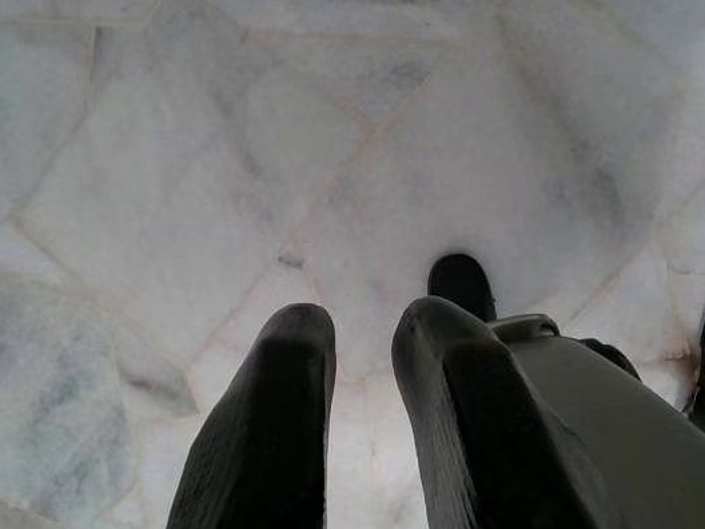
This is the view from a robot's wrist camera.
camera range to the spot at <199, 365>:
68.2cm
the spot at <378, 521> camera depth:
66.3cm
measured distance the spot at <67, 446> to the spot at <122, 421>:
9.2cm
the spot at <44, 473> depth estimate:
71.9cm
